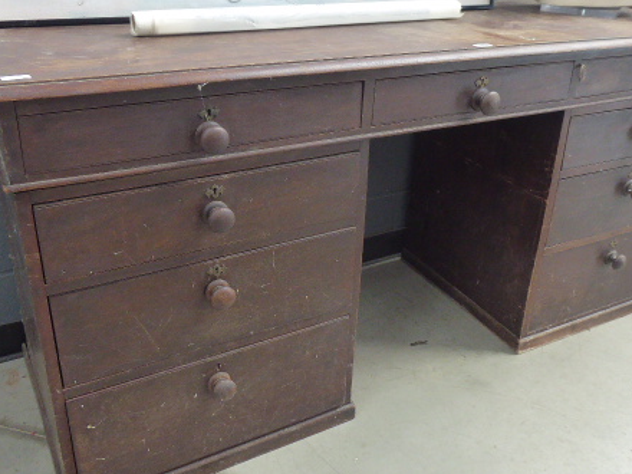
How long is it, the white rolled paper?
0.65 m
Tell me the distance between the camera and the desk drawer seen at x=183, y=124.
1.46 m
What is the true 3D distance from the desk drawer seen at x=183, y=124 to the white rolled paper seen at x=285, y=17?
0.43 m
